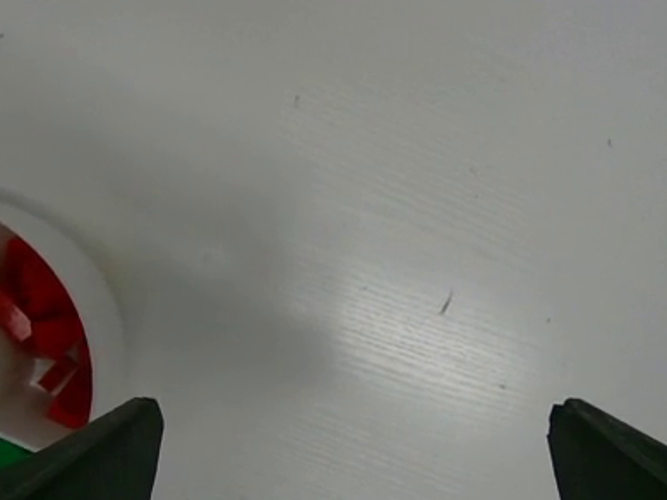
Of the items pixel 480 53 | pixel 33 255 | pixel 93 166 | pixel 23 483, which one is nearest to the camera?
pixel 23 483

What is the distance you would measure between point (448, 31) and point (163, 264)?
0.192 metres

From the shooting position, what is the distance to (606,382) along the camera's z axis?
0.375 metres

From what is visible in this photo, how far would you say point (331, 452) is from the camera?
0.357 meters

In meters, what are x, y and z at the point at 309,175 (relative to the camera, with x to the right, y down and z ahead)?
(-0.012, -0.038, 0.356)

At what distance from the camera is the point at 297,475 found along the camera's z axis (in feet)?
1.163

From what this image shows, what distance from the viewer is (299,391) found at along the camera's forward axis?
35.5cm

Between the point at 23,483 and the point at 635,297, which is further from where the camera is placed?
the point at 635,297

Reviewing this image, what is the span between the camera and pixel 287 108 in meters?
0.355

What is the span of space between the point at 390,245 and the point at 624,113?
15.2 centimetres

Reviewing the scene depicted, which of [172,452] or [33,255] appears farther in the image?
[172,452]

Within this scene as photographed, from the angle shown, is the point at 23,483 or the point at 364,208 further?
the point at 364,208

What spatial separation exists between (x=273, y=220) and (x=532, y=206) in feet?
0.463

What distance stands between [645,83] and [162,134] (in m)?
0.264

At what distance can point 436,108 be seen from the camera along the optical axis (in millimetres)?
364

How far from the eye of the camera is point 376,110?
0.361 m

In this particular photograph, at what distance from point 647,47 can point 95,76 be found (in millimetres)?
295

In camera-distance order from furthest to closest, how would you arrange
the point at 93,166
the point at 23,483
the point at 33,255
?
the point at 93,166, the point at 33,255, the point at 23,483

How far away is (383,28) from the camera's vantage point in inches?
14.21

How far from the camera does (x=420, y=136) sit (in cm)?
36.3

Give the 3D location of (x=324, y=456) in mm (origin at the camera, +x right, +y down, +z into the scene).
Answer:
(-5, 111, 356)

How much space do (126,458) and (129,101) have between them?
256 mm

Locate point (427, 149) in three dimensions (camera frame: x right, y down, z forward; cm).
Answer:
(5.0, -5.3, 36.4)
